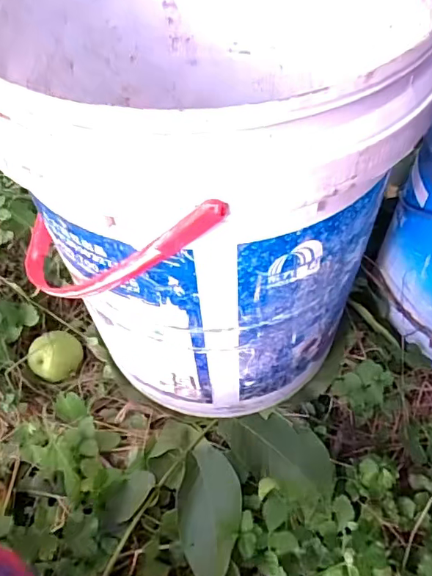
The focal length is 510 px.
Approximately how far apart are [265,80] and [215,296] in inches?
10.90

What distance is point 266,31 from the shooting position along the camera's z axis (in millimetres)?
464

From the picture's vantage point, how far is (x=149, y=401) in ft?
1.72

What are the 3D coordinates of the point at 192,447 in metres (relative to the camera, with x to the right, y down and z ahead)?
(-0.022, 0.153, 0.492)

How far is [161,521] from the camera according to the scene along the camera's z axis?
18.14 inches

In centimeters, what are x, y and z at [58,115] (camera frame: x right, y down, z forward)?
(-7.1, -7.8, 22.8)

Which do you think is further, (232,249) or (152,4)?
(152,4)

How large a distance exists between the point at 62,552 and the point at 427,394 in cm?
38.1

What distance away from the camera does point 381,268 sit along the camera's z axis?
569mm

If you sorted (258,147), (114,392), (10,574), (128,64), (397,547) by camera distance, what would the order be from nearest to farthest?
(258,147), (10,574), (397,547), (128,64), (114,392)

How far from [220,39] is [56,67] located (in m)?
0.16

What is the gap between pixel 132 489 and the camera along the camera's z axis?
1.517ft

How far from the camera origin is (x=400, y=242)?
20.98 inches

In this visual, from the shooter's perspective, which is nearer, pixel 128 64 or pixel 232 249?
pixel 232 249

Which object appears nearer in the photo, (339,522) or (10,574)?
(10,574)

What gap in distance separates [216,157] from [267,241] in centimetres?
7.5

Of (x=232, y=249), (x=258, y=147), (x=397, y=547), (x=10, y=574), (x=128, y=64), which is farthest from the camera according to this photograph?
(x=128, y=64)

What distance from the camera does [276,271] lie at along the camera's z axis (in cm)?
32.2

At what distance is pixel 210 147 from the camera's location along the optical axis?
9.09 inches

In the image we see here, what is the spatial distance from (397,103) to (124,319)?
0.25 metres

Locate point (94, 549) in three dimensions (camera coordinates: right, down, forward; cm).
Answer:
(-10.1, 21.6, 43.0)

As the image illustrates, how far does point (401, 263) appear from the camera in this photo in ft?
1.75

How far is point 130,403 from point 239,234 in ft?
0.97
